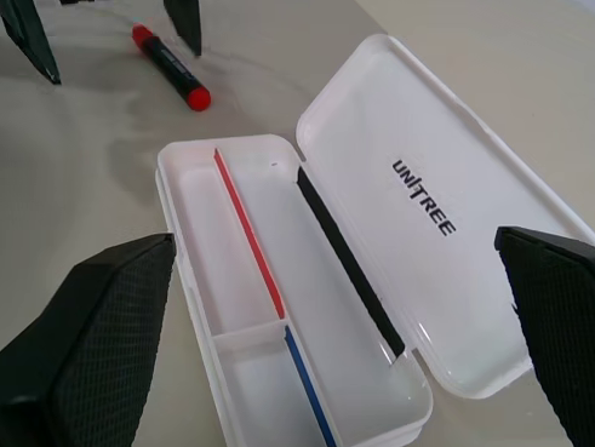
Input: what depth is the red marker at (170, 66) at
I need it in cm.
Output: 38.5 centimeters
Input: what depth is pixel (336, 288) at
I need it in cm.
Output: 27.2 centimeters
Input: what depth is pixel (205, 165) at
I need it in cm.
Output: 32.0 centimeters
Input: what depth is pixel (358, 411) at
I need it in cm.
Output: 22.1 centimeters
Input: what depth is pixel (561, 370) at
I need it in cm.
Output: 7.9 centimeters
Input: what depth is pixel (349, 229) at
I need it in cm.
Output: 28.7 centimeters
